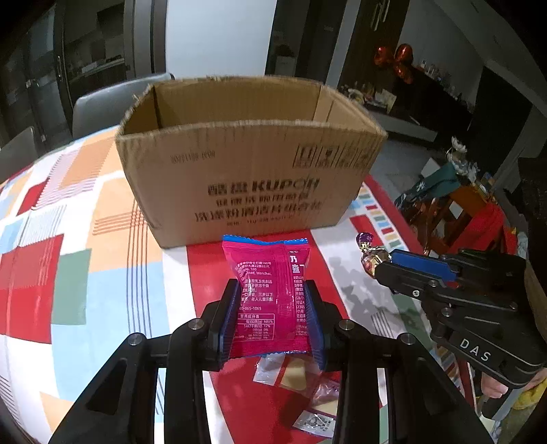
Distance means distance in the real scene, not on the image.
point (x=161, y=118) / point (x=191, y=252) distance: 18cm
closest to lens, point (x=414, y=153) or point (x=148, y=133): point (x=148, y=133)
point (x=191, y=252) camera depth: 23cm
